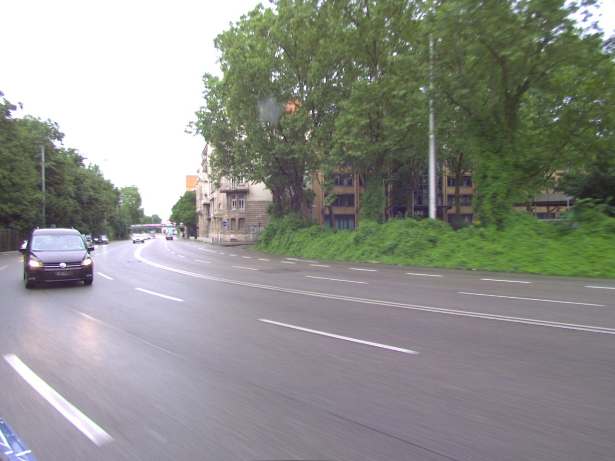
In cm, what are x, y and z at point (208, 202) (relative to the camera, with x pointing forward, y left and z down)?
(7885, 2061, -572)

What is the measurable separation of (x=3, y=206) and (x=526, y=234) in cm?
4126

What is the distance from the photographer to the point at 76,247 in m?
13.2

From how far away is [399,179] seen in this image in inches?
2247

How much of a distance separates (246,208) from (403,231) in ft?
128

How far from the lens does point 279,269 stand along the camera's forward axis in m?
18.3

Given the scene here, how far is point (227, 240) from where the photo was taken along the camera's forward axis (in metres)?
59.3

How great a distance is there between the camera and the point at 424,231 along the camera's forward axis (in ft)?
70.2

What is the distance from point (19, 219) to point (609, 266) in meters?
46.6

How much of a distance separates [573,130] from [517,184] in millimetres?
4596

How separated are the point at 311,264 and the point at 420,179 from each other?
30.5 metres

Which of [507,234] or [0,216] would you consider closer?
[507,234]

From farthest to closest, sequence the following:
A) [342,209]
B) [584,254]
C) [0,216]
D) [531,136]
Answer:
[342,209], [0,216], [531,136], [584,254]

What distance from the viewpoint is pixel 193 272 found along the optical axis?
16.7 m

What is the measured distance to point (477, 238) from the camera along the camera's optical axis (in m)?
19.3

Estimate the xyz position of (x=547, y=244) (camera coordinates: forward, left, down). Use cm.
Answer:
(1731, -1061, 62)

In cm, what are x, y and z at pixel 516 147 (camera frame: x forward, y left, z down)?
(2051, -1098, -426)

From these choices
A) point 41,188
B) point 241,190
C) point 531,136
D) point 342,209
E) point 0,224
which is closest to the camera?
point 531,136

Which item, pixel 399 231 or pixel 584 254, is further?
pixel 399 231

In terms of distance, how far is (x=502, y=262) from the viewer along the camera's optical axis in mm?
17135

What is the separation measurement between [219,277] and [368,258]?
34.1 feet

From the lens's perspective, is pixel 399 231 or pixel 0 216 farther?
pixel 0 216

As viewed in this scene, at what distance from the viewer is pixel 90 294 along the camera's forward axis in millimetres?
9994
